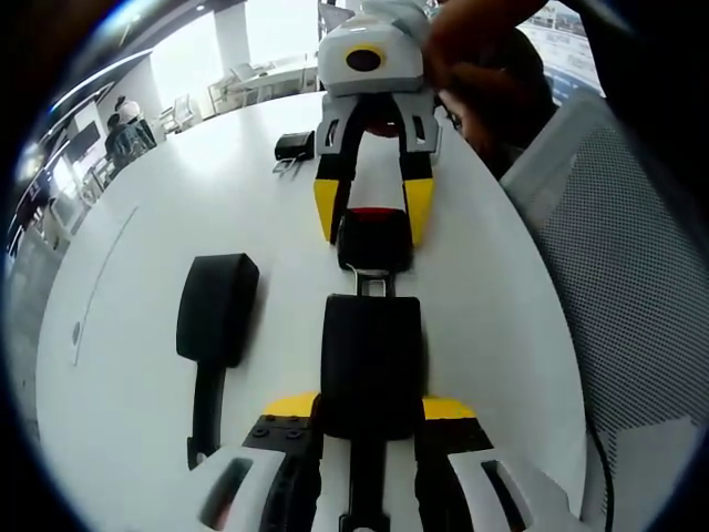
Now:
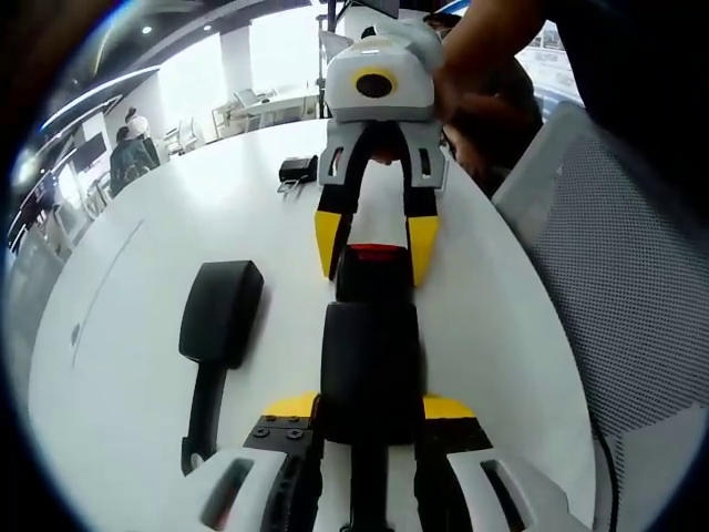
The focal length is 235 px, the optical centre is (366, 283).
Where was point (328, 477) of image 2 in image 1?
[327, 476]
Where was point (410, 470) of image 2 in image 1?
[410, 469]
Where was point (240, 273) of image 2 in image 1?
[234, 268]
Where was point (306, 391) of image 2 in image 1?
[306, 390]
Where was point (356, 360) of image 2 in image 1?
[357, 366]
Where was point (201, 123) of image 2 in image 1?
[197, 100]
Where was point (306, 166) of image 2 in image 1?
[303, 143]
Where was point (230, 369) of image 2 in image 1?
[229, 368]
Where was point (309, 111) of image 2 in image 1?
[309, 83]
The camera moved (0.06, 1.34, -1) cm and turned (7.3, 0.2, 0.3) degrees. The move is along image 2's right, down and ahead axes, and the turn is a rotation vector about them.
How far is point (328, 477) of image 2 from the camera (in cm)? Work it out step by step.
In image 1: (327, 476)
Lens distortion: too large to triangulate
Depth by eye ≈ 9.2 cm
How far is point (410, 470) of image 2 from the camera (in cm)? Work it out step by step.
In image 1: (410, 469)
Lens distortion: too large to triangulate
Depth by eye ≈ 9.4 cm
